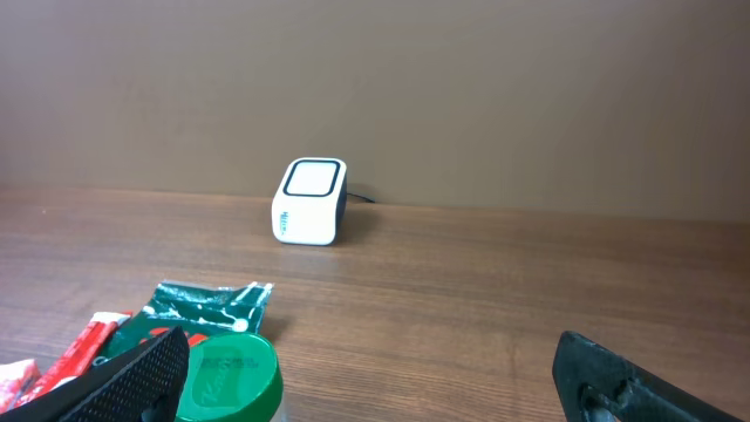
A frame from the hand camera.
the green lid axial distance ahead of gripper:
7.9 cm.
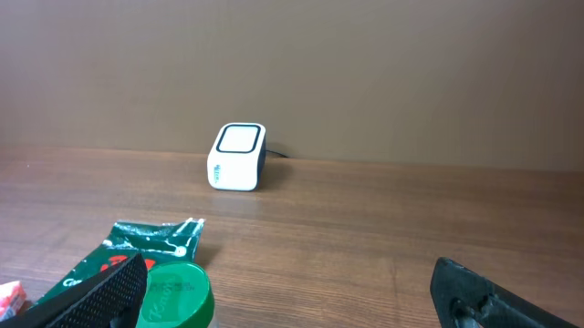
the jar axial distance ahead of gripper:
4.3 cm.
